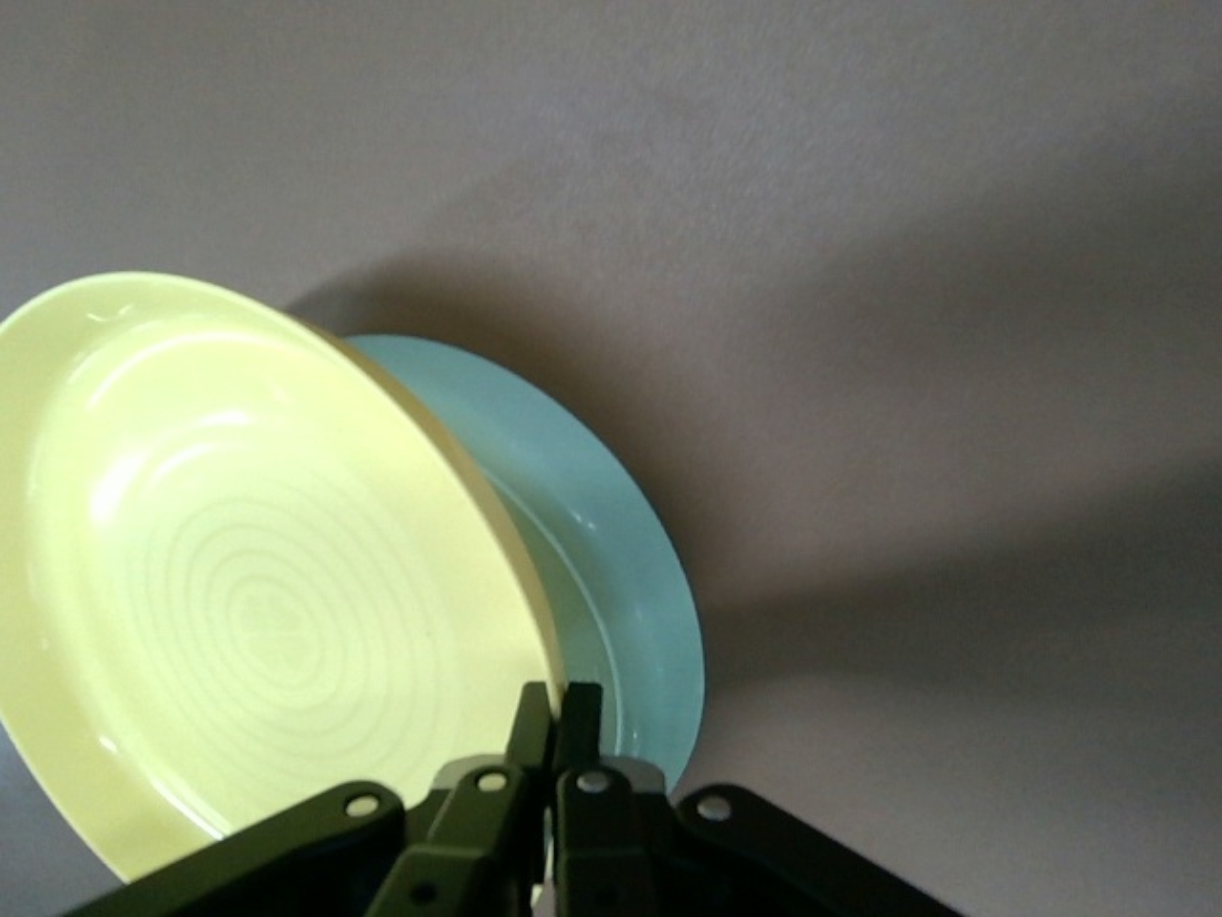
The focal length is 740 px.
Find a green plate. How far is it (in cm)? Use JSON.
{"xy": [600, 553], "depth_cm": 19.5}
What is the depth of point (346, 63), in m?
0.185
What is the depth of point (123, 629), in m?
0.208
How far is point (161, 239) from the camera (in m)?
0.227
